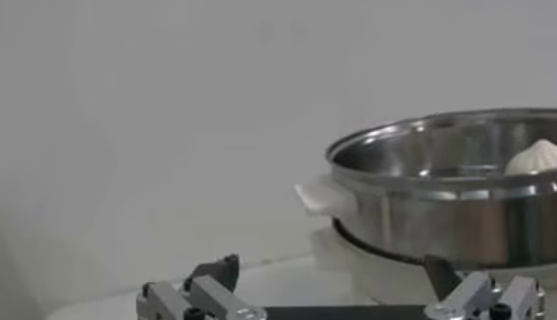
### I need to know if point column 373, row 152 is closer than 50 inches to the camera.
Yes.

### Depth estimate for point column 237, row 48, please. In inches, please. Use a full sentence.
In this image, the depth of point column 237, row 48 is roughly 27 inches.

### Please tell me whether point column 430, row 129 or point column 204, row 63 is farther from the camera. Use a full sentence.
In terms of distance to the camera, between point column 430, row 129 and point column 204, row 63 the larger belongs to point column 204, row 63.

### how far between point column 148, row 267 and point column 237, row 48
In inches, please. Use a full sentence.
A straight line from point column 148, row 267 to point column 237, row 48 would be 15 inches long.

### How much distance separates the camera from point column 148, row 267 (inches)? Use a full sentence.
From the lens, point column 148, row 267 is about 29 inches away.

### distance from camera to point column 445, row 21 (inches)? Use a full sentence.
The camera sees point column 445, row 21 at a depth of 28 inches.

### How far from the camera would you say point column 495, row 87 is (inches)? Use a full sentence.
Point column 495, row 87 sits 30 inches from the camera.

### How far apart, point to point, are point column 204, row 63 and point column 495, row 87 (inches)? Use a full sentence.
Measured point to point, point column 204, row 63 and point column 495, row 87 are 19 inches apart.

